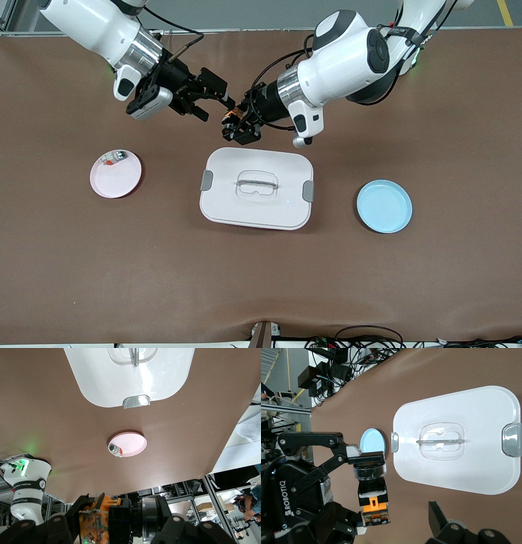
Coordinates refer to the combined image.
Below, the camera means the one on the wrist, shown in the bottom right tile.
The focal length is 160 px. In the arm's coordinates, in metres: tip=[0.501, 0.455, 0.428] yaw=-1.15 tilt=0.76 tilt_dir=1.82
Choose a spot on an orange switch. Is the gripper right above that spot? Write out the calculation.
Orange switch: pixel (372, 489)
Spot straight below the gripper: (382, 504)
Gap right in the picture ≈ -0.006 m
Gap up in the picture ≈ 0.016 m
Picture right, in the arm's axes = (cos(yaw), sin(yaw)) = (cos(-1.15), sin(-1.15)) = (0.408, -0.913)
Picture up, in the arm's axes = (-sin(yaw), cos(yaw)) = (0.913, 0.408)
Move = gap right * picture right + gap up * picture up = -0.006 * (0.408, -0.913) + 0.016 * (0.913, 0.408) = (0.012, 0.012) m
Goal = tip + move = (0.501, 0.455) + (0.012, 0.012) = (0.513, 0.467) m
Distance to move = sqrt(0.012^2 + 0.012^2) = 0.017 m
Lined up (within 0.02 m)? 0.017 < 0.02, so yes
